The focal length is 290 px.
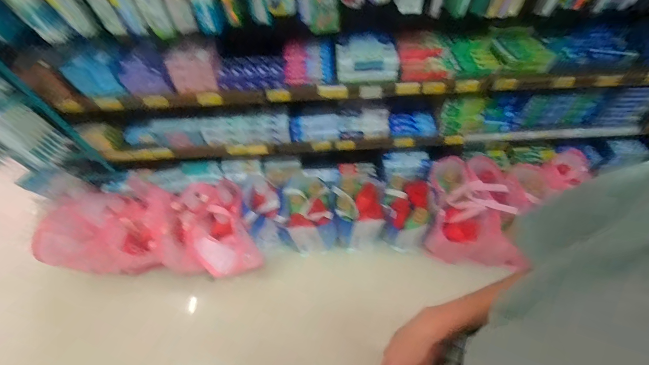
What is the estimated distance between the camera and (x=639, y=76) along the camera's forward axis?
1209 millimetres

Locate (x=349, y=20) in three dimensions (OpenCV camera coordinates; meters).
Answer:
(0.095, -0.607, 1.097)

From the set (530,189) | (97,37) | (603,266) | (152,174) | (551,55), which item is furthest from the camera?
(152,174)

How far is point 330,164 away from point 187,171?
77.3 centimetres

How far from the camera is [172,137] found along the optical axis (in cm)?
133.2

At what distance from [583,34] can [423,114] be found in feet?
2.20

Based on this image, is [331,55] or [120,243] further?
[120,243]

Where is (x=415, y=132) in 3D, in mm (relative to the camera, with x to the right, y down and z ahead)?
(443, -242, 1422)

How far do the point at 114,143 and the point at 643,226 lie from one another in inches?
67.21

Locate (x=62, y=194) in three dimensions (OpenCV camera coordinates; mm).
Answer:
(-1300, 61, 1456)

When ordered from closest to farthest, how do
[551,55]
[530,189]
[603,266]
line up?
1. [603,266]
2. [551,55]
3. [530,189]

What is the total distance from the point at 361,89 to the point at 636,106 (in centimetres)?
136.7

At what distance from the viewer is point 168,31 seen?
0.98 m

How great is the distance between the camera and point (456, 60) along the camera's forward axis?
1221 mm

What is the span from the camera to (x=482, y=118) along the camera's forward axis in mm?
1391

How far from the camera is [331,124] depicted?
1.39 m

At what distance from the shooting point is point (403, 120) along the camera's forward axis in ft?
4.69

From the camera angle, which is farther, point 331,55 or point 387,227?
point 387,227

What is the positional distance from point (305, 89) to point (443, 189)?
32.33 inches

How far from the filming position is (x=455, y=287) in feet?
5.23

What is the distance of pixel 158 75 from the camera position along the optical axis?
1098mm

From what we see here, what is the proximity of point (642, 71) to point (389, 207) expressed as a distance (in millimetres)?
1172

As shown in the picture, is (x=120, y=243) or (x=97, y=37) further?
(x=120, y=243)
